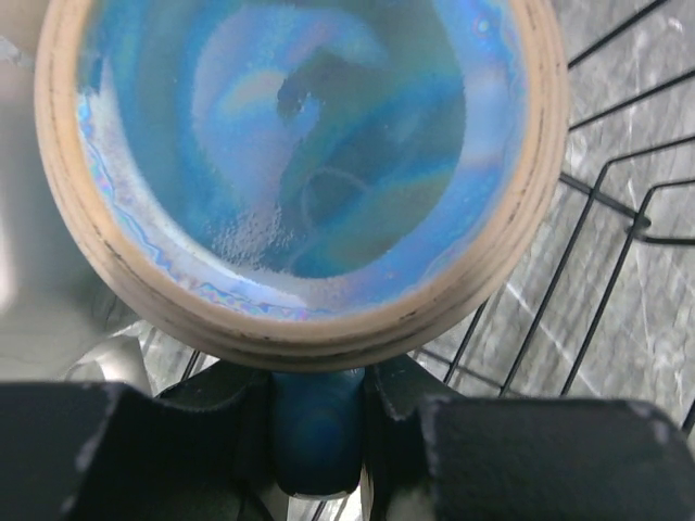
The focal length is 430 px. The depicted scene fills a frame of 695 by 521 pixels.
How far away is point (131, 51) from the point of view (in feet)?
0.217

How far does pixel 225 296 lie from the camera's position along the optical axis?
0.222ft

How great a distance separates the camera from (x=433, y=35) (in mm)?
65

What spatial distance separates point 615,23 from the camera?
0.696 ft

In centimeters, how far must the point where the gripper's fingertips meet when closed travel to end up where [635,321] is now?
17.5

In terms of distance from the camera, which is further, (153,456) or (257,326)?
(257,326)

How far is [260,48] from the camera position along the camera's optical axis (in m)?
0.067

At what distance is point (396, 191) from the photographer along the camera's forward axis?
0.222 feet

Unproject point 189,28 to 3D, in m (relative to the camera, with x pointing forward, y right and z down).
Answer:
(0.067, -0.025, -0.037)

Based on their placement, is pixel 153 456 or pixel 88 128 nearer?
pixel 153 456

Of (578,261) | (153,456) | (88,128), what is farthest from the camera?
(578,261)

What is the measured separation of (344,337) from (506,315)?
169 mm

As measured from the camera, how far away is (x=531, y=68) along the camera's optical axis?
6.4 cm

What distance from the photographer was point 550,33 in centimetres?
6.4

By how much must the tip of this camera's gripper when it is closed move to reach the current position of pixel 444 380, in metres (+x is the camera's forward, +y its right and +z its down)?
(0.062, 0.055, 0.041)

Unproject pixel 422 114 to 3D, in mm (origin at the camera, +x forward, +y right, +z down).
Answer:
(66, 12, -23)

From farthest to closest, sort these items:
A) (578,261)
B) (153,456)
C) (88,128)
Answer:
(578,261) > (88,128) > (153,456)

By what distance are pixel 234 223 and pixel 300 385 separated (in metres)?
0.033

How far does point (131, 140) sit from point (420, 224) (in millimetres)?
48

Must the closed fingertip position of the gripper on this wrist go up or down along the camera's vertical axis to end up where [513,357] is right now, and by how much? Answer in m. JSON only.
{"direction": "down", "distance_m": 0.031}

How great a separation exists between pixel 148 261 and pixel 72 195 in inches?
0.61

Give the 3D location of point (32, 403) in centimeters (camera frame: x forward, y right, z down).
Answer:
(3.3, -2.5, 1.1)

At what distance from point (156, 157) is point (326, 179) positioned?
0.028m

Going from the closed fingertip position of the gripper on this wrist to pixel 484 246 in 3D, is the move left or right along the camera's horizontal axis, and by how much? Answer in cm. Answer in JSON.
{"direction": "right", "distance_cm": 2.7}

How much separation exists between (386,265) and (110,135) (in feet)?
0.158

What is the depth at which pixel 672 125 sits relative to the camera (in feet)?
0.714
